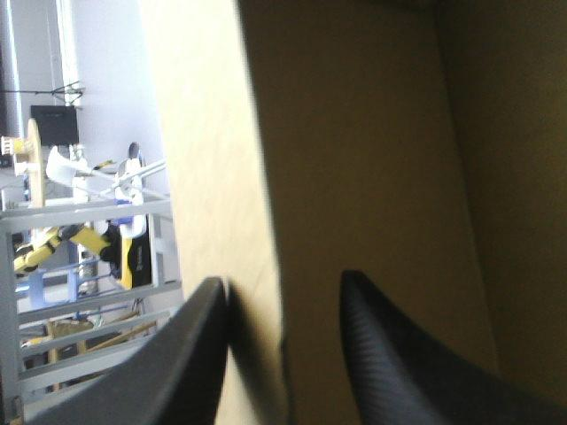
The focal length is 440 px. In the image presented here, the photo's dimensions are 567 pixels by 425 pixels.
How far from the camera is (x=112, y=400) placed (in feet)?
0.214

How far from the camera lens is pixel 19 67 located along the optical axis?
4.753m

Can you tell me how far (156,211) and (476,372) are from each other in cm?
187.2

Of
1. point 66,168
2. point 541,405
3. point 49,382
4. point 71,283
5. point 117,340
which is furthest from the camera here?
point 71,283

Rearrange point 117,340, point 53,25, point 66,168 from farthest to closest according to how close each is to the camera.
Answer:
1. point 53,25
2. point 117,340
3. point 66,168

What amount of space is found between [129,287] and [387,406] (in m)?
3.281

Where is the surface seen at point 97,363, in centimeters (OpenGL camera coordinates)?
(-70.8, -67.4, -172.1)

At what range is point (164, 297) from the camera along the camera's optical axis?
3.108 m

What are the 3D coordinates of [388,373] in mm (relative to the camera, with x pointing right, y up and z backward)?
(19, -32, -77)

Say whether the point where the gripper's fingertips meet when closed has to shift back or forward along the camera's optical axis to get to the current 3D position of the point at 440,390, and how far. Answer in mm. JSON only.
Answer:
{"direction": "back", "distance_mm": 55}

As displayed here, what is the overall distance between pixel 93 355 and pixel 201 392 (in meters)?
1.909

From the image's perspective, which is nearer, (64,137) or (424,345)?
(424,345)

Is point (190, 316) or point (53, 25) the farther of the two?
point (53, 25)

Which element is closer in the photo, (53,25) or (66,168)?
(66,168)

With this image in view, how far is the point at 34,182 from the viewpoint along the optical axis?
3.120 m

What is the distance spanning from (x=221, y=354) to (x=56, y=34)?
570.1cm

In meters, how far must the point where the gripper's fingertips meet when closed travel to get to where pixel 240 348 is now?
0.017

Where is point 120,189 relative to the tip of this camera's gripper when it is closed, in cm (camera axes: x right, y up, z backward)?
(-87.0, 3.6, -226.7)

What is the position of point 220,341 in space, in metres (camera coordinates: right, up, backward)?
(-0.014, -0.036, -0.106)

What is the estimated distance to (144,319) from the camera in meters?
2.894

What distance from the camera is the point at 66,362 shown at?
5.565 feet

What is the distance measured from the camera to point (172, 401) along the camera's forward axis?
0.066 meters

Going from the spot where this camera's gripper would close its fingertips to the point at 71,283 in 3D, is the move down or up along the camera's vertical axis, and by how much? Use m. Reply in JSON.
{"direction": "down", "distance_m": 0.766}

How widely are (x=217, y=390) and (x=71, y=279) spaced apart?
163.60 inches

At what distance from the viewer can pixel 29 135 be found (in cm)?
321.5

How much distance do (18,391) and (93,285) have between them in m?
2.556

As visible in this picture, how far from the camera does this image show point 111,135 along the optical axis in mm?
3931
